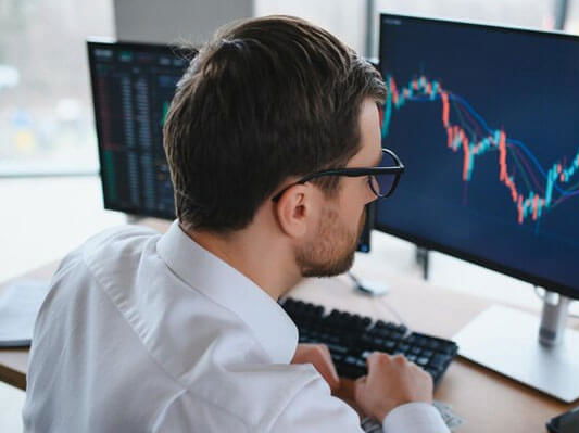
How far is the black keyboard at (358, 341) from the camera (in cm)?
125.3
